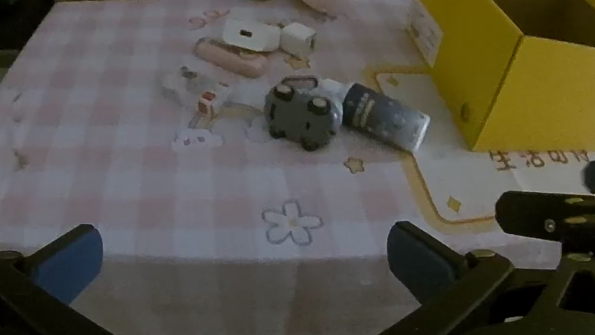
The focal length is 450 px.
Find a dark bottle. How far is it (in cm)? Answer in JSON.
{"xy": [383, 115], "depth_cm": 34.5}
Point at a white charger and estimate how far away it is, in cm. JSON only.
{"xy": [267, 34], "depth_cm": 41.5}
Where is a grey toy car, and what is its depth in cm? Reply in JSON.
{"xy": [301, 113], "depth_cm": 33.5}
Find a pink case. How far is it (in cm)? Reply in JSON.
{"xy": [232, 57], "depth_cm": 41.9}
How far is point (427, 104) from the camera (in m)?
0.405
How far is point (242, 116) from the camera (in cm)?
37.6
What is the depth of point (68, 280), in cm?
10.5
